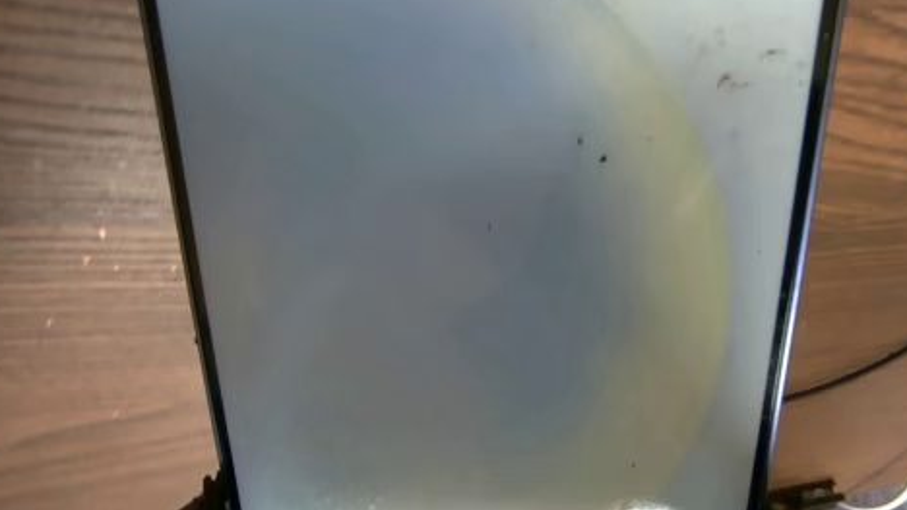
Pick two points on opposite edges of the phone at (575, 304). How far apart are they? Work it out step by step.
Physical size ≈ 7.5 cm
Endpoints: (194, 304), (795, 304)
Size in pixels = 795 - 194 = 601 px
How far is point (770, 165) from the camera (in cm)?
7.3
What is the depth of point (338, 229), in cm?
7.4
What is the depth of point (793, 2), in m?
0.067
